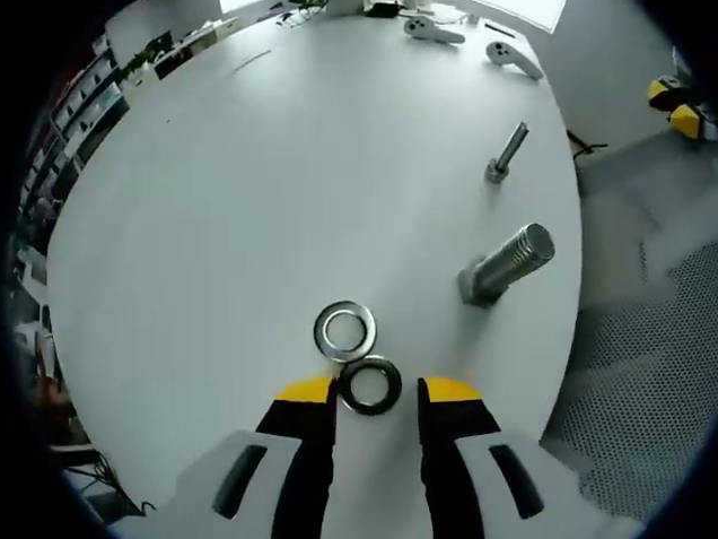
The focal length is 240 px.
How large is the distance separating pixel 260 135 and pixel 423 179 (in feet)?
0.568

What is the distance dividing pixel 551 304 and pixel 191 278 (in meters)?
0.283

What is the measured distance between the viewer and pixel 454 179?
177mm

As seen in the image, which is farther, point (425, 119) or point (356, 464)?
point (425, 119)

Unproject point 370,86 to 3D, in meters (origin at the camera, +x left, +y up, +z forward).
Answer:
(-0.011, 0.225, 0.232)

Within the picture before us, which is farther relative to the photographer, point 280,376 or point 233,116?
point 233,116

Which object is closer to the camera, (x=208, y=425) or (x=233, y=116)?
(x=208, y=425)

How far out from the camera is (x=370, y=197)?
172mm

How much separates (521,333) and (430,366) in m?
0.070

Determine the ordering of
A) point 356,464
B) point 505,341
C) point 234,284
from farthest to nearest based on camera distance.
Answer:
point 234,284, point 505,341, point 356,464

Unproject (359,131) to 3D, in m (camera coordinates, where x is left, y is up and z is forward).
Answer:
(0.001, 0.129, 0.199)

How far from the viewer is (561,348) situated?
12.7 cm

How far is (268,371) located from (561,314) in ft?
0.717

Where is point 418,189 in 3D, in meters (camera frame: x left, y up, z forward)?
(-0.045, 0.062, 0.174)

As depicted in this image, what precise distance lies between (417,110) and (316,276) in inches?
8.09

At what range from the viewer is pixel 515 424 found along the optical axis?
0.113m

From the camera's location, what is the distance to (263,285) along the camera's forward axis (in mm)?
153

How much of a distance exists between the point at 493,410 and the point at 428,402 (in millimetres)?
83

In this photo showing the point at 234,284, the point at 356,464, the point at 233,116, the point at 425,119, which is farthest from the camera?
the point at 233,116

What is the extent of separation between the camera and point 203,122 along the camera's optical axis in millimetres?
233

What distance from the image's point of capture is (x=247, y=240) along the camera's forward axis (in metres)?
0.165

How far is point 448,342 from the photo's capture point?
5.37 inches

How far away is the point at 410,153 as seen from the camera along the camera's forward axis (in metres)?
0.187
